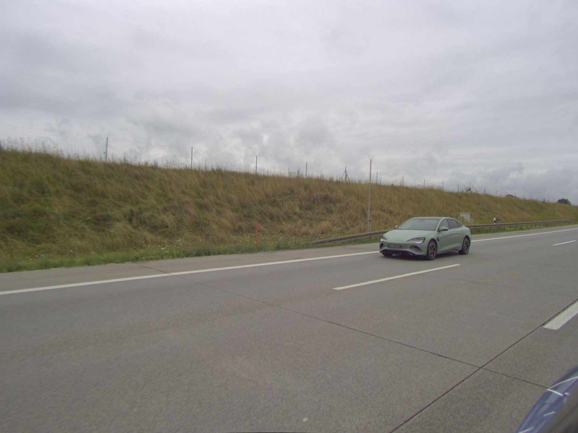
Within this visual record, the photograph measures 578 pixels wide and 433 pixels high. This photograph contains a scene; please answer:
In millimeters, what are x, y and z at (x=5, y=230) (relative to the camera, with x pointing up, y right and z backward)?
(-498, -10292, -12499)

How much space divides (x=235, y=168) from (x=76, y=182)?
414 inches

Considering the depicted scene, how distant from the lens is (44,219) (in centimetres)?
1372

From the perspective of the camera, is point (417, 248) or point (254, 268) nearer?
point (254, 268)

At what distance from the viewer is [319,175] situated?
2975cm

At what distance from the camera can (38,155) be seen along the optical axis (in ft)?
54.1

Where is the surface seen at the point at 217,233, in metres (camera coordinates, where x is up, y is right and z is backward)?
(-0.81, -3.56, -17.60)

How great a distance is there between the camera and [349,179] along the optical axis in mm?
31952

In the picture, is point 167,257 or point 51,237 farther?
point 51,237

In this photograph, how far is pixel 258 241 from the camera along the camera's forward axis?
18251 millimetres

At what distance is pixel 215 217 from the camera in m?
18.7

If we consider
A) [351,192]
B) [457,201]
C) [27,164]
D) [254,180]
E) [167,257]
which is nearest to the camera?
[167,257]

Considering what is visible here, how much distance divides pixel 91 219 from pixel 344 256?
1059 centimetres

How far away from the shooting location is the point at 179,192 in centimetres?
1914

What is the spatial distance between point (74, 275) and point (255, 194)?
14735 mm

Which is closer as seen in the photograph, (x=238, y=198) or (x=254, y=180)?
(x=238, y=198)

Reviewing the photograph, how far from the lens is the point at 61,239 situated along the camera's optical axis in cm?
1327

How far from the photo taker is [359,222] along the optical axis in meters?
26.4

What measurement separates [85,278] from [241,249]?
7.25 metres

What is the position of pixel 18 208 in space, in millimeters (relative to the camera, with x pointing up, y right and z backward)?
(295, -10538, -13443)

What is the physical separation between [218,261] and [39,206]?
27.4 ft

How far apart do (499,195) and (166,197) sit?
57.3 m

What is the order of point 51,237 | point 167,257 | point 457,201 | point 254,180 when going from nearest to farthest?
1. point 167,257
2. point 51,237
3. point 254,180
4. point 457,201
